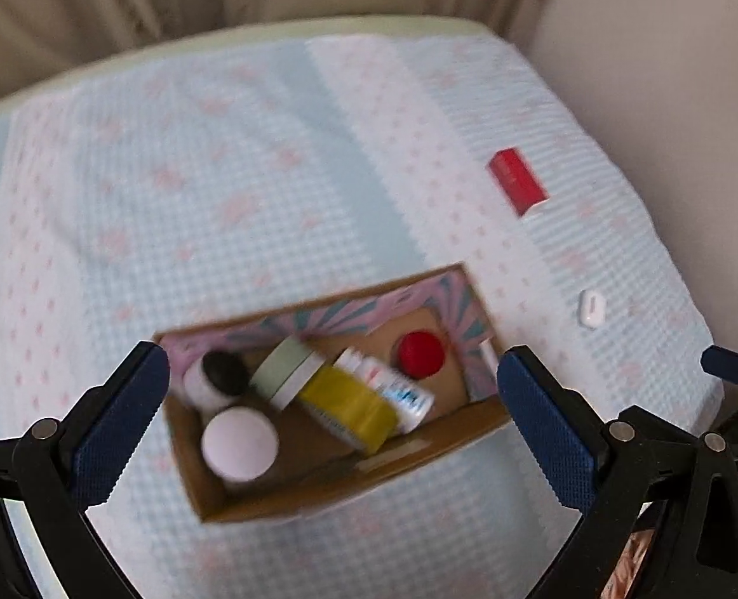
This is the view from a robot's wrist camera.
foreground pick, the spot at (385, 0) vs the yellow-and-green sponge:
Not found.
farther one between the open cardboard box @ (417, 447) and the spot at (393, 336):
The spot at (393, 336).
